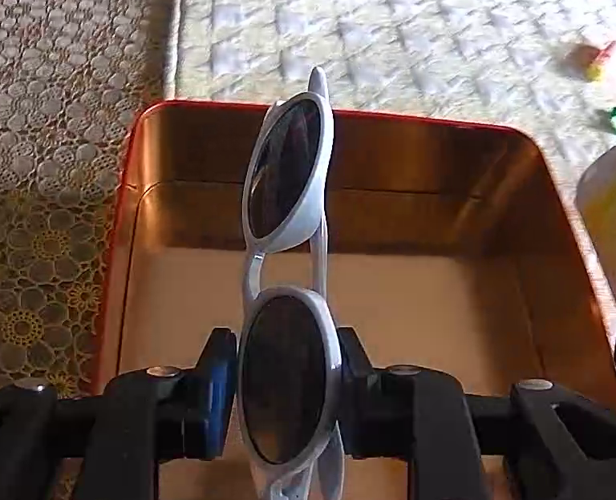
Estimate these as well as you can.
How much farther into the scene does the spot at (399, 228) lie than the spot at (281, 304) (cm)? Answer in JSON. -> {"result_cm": 14.6}
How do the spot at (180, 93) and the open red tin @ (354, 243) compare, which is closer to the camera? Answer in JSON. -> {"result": "open red tin @ (354, 243)"}
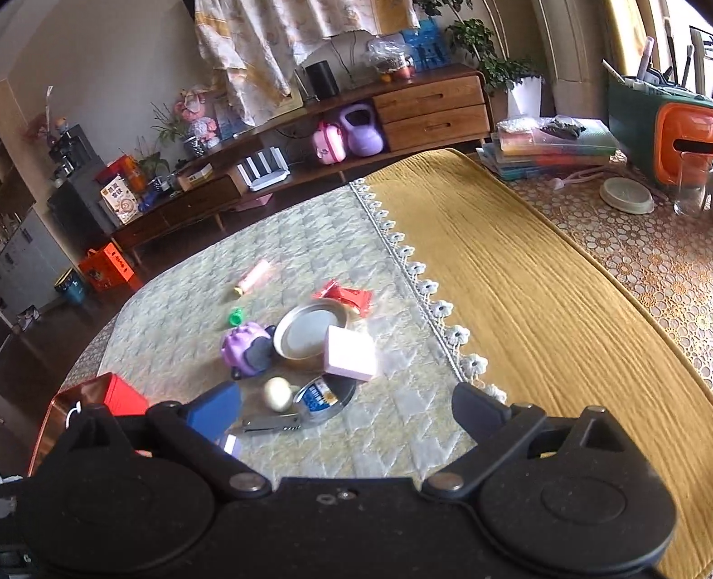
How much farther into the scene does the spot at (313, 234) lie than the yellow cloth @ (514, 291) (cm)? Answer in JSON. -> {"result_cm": 19.5}
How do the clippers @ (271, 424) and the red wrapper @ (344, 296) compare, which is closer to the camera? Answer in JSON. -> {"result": "clippers"}
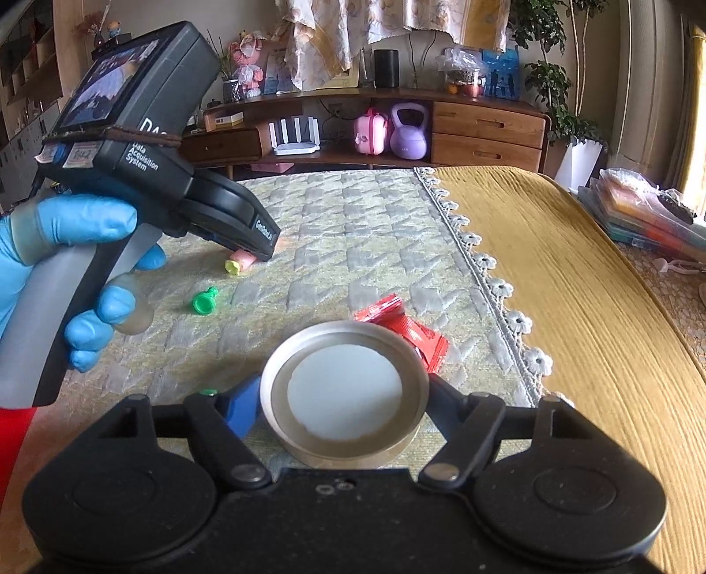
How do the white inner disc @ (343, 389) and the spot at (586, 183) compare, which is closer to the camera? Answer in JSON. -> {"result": "white inner disc @ (343, 389)"}
